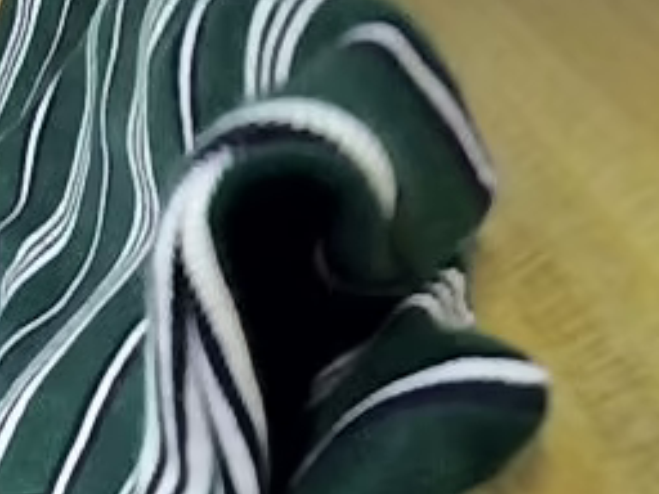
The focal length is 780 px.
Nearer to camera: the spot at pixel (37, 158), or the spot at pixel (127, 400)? The spot at pixel (127, 400)
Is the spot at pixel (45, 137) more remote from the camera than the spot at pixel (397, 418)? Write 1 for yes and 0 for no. 1
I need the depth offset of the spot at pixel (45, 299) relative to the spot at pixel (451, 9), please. Roughly 40 mm
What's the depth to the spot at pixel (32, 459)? Roughly 160 mm
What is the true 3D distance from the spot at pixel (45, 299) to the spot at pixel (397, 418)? Roughly 137 mm
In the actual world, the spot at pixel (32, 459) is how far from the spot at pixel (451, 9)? Roughly 120 mm
